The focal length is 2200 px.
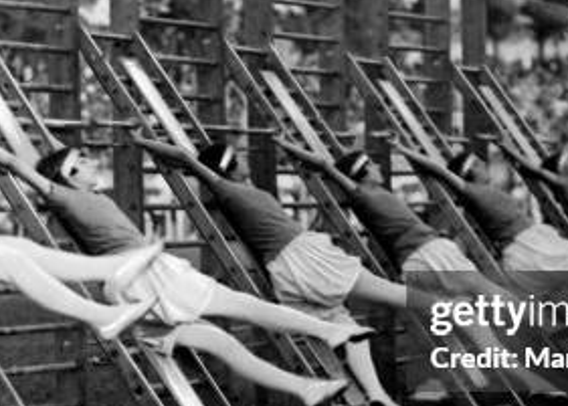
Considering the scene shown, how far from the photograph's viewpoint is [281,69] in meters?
14.8

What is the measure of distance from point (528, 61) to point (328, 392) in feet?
194

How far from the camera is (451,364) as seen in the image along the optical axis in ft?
47.1

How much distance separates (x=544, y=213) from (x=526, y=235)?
1668 millimetres

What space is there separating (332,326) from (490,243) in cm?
326

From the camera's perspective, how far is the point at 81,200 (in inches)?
458

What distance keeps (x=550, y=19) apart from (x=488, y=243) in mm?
44908

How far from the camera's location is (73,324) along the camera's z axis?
39.3 feet

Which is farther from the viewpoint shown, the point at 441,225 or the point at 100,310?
the point at 441,225

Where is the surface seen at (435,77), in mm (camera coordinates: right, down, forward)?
(1171, -968, 17002)

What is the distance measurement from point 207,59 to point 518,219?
2.66 metres

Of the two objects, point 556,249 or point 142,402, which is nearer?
point 142,402

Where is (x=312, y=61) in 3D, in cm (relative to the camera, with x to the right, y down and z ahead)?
(55, -273, 4251)

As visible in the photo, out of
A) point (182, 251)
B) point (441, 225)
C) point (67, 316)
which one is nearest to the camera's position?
point (67, 316)

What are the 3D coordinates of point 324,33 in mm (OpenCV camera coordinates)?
(290, -1220, 15817)

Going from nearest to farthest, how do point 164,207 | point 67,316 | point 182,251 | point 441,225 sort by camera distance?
point 67,316 < point 164,207 < point 441,225 < point 182,251

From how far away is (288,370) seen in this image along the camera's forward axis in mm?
12892

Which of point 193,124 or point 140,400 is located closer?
point 140,400

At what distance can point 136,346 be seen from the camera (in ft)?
38.8

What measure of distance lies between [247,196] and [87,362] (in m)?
1.34

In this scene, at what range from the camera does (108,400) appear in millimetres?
15832

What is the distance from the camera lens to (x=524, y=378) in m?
15.4

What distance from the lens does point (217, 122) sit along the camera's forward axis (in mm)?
14295
